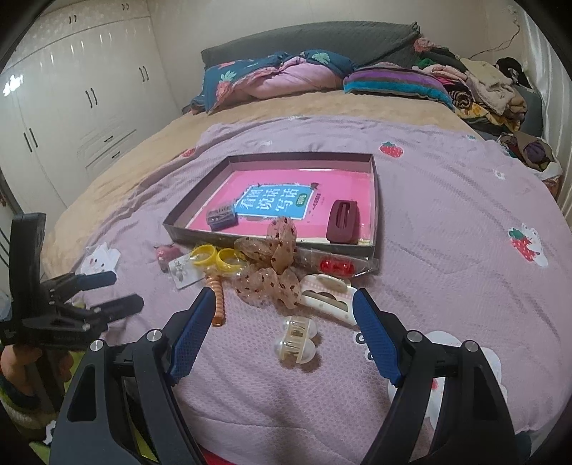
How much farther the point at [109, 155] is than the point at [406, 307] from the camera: 143.1 centimeters.
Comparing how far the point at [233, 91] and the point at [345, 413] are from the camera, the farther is the point at [233, 91].
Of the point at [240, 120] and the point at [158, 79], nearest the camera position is the point at [240, 120].
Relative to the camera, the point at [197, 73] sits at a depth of 194.7 centimeters.
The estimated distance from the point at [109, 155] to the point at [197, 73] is 138.6 centimeters.
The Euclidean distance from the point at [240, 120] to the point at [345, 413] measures 103.8 centimeters.
